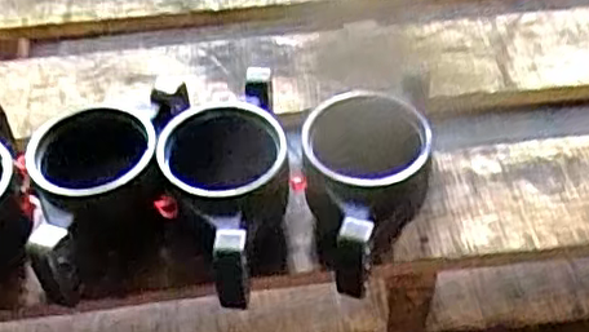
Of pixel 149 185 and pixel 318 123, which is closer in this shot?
pixel 149 185

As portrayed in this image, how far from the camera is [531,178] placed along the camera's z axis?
31.68 inches

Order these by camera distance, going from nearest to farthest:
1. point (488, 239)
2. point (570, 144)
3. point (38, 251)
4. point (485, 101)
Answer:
point (38, 251) → point (488, 239) → point (570, 144) → point (485, 101)

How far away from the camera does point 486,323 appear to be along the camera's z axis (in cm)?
85.5

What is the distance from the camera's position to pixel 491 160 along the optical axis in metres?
0.83

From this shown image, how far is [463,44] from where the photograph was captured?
3.206 ft

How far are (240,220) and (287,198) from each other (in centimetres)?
11.8

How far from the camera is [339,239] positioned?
0.66 m

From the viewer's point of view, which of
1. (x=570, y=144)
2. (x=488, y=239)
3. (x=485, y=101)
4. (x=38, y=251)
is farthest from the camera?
(x=485, y=101)

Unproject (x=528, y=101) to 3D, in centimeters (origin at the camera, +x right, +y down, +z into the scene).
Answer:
(27.5, -7.6, 93.9)

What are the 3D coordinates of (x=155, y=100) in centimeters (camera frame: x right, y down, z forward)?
(-13.5, -6.4, 77.3)

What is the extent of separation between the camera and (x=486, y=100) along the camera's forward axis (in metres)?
0.91

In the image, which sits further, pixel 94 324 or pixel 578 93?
pixel 578 93

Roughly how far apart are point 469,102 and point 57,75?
0.48 metres

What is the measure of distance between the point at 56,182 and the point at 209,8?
48.2 cm

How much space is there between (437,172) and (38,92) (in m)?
0.48

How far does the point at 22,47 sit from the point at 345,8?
424 millimetres

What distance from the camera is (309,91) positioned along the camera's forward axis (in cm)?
93.9

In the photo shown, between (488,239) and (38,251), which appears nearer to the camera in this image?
(38,251)

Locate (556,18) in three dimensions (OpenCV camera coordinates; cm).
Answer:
(32.5, -18.3, 99.6)

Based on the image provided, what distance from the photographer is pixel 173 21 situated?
1088mm

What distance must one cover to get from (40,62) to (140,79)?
0.382 feet

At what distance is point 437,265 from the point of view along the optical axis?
2.494 ft
